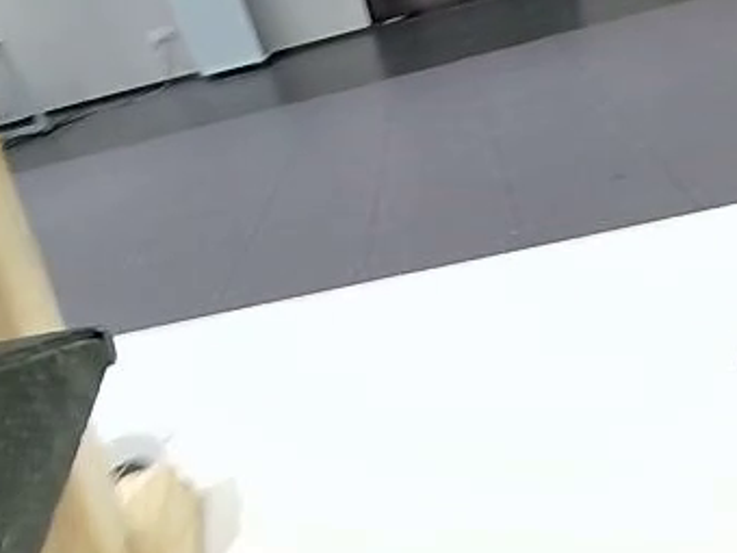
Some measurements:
Q1. Given 0.4 m, is the surface at (571,376) nearer the camera than that? (Y/N)
A1. Y

Q2. Is the surface at (209,551) more than 0.15 m from where the picture was taken? (Y/N)
A2. Y

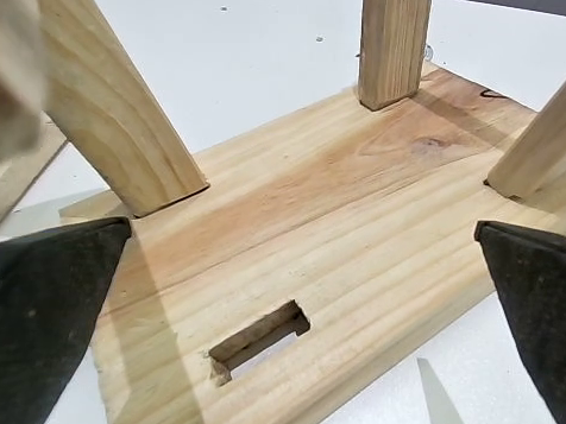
Q3. Given 0.47 m, is the surface at (277,16) nearer the camera than that? (Y/N)
A3. Y

Q4. Is the surface at (494,232) more than 0.037 m from where the picture was taken? (Y/N)
A4. Y

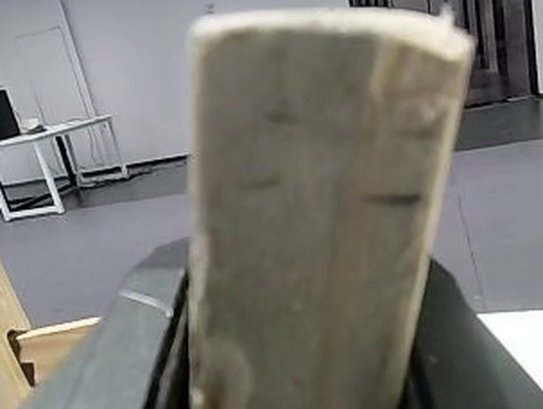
Q5. Given 0.023 m, is the surface at (344,78) nearer the camera than that? (Y/N)
A5. N

Q6. Is the surface at (137,361) more than 0.12 m from where the picture was taken? (Y/N)
A6. N

